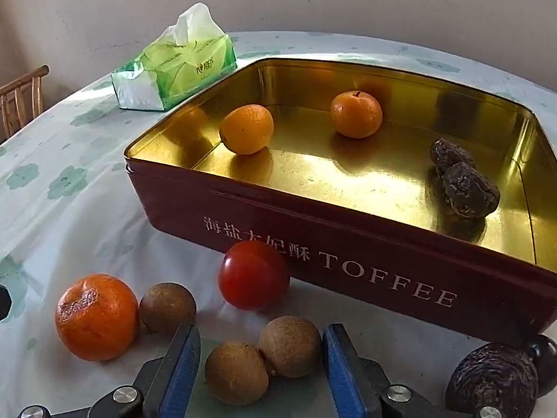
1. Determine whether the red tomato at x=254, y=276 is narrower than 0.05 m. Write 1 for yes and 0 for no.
1
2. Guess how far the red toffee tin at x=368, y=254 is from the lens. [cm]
12.1 cm
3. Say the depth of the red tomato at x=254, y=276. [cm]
13.3 cm
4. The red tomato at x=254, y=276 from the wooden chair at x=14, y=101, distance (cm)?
133.5 cm
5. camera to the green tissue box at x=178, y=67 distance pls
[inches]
11.9 in
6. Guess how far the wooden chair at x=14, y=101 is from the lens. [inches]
34.8 in
